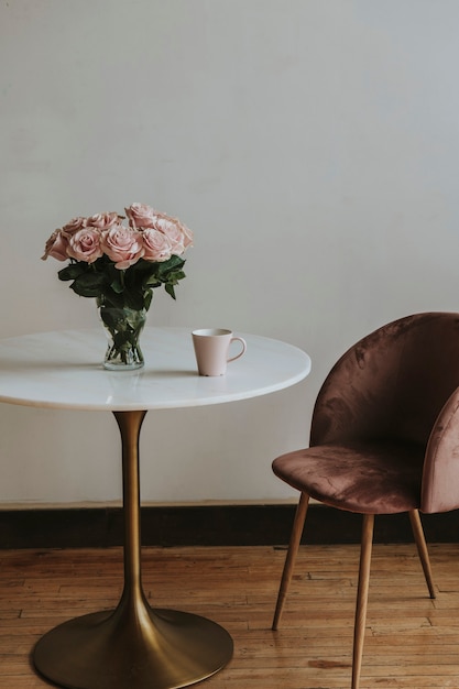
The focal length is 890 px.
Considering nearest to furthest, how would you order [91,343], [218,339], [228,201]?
1. [218,339]
2. [91,343]
3. [228,201]

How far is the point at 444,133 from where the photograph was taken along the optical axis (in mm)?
2795

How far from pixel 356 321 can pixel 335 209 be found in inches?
14.5

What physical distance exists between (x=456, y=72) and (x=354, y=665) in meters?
1.78

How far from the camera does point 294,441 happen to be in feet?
9.70

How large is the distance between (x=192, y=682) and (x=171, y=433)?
0.95 metres

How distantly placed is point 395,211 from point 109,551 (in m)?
1.44

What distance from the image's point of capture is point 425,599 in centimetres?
261

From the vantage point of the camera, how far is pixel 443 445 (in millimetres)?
2047

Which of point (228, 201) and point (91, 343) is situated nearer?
point (91, 343)

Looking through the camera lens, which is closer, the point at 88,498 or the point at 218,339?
the point at 218,339

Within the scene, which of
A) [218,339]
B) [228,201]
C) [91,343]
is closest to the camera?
[218,339]

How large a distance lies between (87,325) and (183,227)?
0.91m

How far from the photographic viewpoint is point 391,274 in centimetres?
288

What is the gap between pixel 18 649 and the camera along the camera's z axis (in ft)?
7.61

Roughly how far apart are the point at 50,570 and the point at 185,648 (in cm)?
69

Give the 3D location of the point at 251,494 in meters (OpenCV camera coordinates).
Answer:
(0.07, 0.50, 2.98)

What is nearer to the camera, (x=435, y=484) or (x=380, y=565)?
(x=435, y=484)

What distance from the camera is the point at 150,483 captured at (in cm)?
296

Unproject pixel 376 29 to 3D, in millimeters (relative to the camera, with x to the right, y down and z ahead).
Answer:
(451, -964, 2732)

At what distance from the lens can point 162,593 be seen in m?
2.63

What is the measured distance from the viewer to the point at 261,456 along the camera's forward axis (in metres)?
2.96

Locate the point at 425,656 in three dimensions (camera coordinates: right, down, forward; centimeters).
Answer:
(50, 80, 229)
